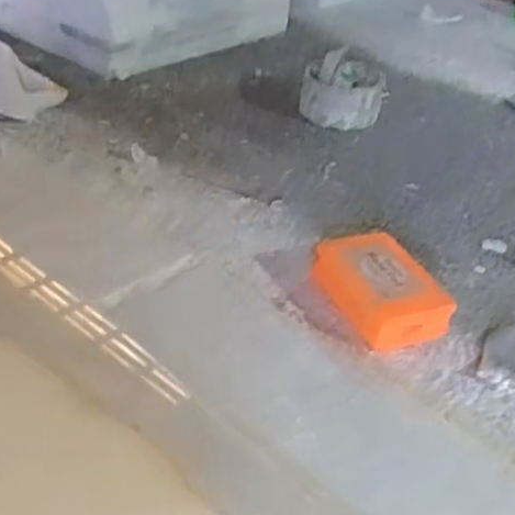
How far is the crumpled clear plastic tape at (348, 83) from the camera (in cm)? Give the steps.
Edge pixels: (299, 93), (387, 93)
Physical span ≈ 9.2 cm
Span in the image = 387 − 299 = 88 px
Focal length ≈ 760 px
Depth = focal length × physical span ÷ span in the image = 760 × 9.2 ÷ 88 = 79.5 cm
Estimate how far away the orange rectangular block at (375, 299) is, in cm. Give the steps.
Edge pixels: (329, 238), (428, 342)
Physical span ≈ 10.0 cm
Span in the image = √((428 − 329)² + (342 − 238)²) = 144 px
Depth = focal length × physical span ÷ span in the image = 760 × 10.0 ÷ 144 = 52.8 cm
